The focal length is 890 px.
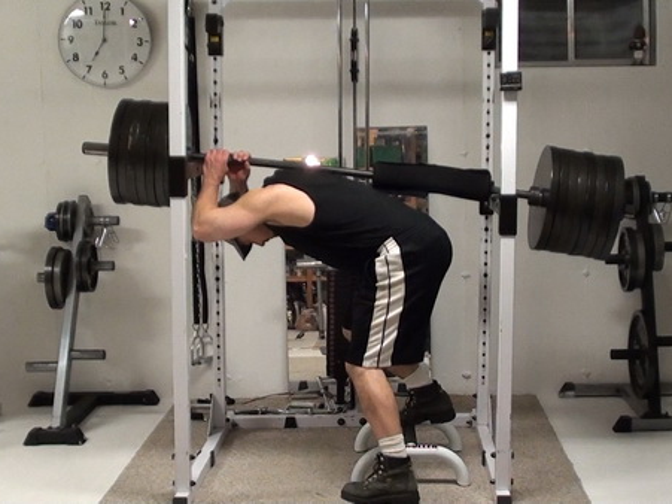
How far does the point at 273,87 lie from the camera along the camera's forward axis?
4253mm

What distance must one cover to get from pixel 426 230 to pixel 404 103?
51.2 inches

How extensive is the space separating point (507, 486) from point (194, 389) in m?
1.85

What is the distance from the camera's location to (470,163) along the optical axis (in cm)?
426

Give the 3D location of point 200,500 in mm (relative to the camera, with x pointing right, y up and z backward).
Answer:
(-486, -891, -3205)

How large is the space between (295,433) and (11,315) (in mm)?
1558

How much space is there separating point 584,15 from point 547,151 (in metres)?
1.48

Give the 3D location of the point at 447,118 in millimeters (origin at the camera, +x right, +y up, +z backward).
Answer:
(536, 639, -4244)

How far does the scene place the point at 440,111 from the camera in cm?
424

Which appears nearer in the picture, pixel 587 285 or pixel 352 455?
pixel 352 455

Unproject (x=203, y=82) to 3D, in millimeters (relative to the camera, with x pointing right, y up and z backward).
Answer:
(-631, 805, -4251)

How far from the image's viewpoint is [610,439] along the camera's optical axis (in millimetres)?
3743

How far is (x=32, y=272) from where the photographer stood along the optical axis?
4.35 m

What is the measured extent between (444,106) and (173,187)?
1.71 m

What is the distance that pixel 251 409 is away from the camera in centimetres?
418

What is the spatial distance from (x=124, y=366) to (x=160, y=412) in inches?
13.3

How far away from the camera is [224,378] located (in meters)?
3.88

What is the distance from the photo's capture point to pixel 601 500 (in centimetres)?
312

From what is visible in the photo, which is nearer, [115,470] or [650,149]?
[115,470]

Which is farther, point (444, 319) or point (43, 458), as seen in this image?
point (444, 319)

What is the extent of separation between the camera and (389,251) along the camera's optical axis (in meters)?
3.06
